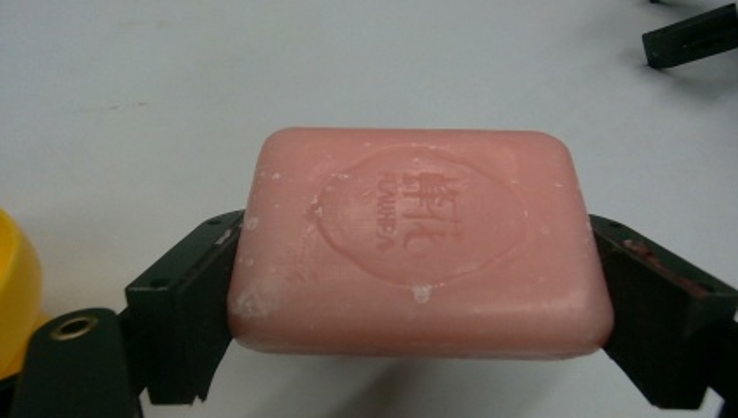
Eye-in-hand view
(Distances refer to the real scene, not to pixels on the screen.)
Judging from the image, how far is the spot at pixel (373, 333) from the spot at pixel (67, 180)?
approximately 17.6cm
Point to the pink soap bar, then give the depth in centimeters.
(418, 239), 7.5cm
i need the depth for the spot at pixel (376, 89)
approximately 20.9cm
